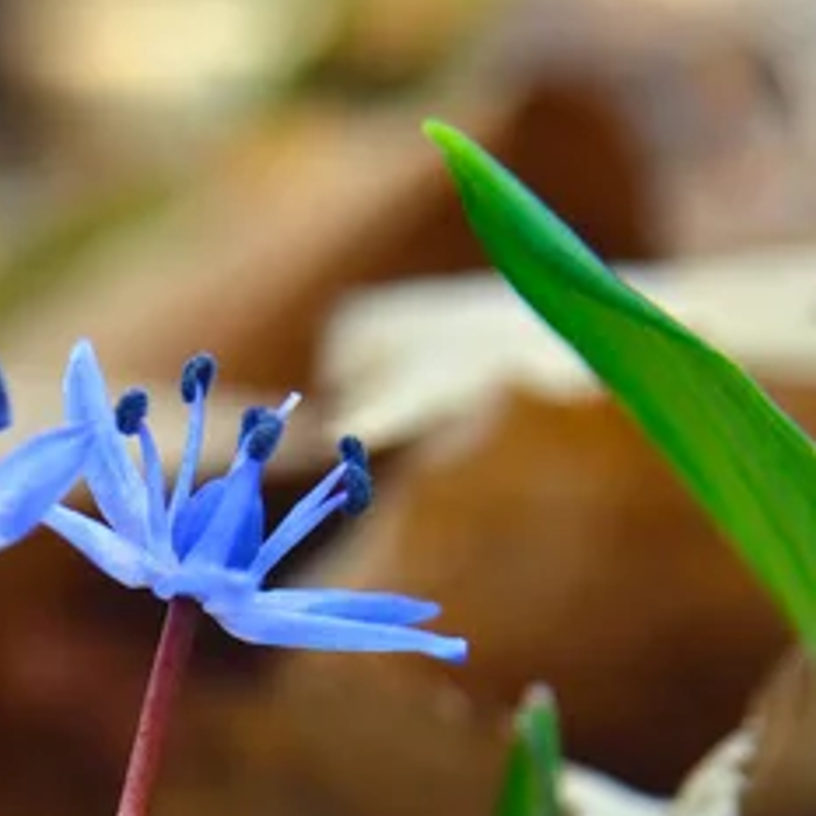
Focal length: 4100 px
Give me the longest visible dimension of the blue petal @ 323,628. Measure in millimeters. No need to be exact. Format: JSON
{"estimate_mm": 14}
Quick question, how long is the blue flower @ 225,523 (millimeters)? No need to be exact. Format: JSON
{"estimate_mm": 24}
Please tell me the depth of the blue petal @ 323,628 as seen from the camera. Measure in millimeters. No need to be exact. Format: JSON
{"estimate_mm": 213}
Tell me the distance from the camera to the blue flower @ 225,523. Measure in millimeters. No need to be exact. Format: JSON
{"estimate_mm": 216}
